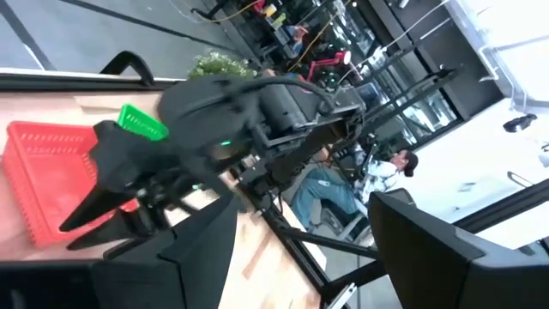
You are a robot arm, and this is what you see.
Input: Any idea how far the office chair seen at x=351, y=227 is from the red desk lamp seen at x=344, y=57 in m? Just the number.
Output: 1.794
